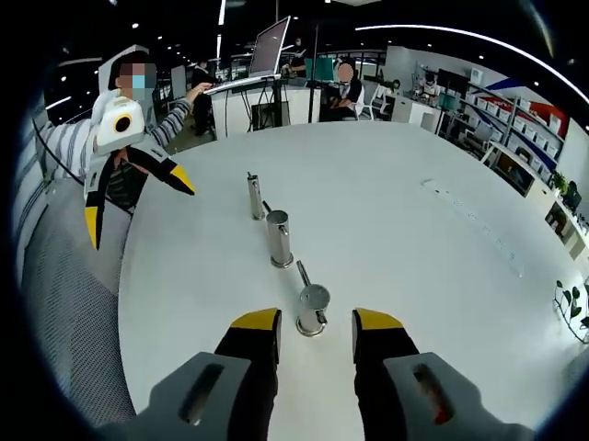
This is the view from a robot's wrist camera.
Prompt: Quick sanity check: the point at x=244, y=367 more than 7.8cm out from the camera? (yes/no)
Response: No.

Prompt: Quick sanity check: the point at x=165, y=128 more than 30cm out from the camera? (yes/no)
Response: Yes.

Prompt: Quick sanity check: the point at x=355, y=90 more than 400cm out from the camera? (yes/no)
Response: No.

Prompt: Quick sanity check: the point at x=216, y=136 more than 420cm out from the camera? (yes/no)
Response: No.

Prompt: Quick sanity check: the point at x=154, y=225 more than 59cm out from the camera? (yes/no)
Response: No.

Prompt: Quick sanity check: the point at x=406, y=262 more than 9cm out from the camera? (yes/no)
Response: Yes.

